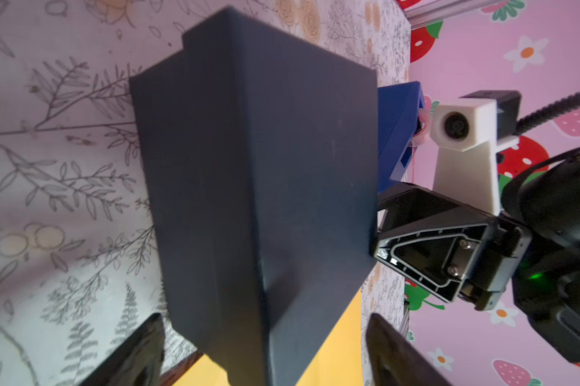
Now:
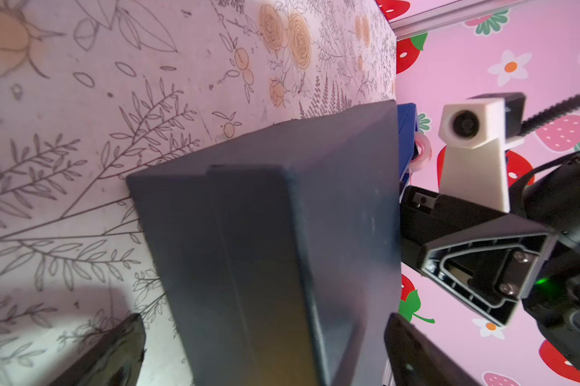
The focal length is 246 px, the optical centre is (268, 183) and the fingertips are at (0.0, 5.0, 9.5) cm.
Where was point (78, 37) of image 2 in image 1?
[152, 2]
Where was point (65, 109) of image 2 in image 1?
[144, 49]
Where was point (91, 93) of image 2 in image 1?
[159, 41]
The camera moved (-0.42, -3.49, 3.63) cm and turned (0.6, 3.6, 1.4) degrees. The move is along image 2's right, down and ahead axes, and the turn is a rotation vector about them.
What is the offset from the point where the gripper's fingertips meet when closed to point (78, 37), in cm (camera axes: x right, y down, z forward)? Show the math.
Match in image 1: (152, 2)
Lens distortion: small
With the camera's turn undone = (152, 2) rotated by (-0.6, -3.6, -1.4) degrees = (129, 3)
Parallax in x = 129 - 78 = 51 px
Pixels from centre = 129 - 268 = -139 px
Depth = (focal length · move right - pixels from centre · move ahead) / parallax = (246 · (-0.42) - (-139) · 3.63) / 51 = (-103.32 - (-504.57)) / 51 = 401.25 / 51 = 7.9 cm
Right of the camera ≈ -6.1 cm
Down from the camera ≈ -4.4 cm
Offset = (right, down, depth) - fingertips = (-6.1, -4.4, 7.9) - (0.0, 5.0, 9.5) = (-6.1, -9.4, -1.6) cm
Would the fingertips close on that exact spot? no
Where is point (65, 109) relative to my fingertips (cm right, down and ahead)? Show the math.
Match in image 1: (144, 49)
Lens distortion: small, but non-square pixels can throw off triangulation
Depth by eye ≈ 7.6 cm
Right of the camera = (x - centre x) · depth / focal length = (65 - 268) · 7.6 / 246 = -6.3 cm
Down from the camera = (y - centre y) · depth / focal length = (109 - 183) · 7.6 / 246 = -2.3 cm
Offset = (right, down, depth) - fingertips = (-6.3, -2.3, 7.6) - (0.0, 5.0, 9.5) = (-6.3, -7.3, -1.9) cm
Would the fingertips close on that exact spot? no
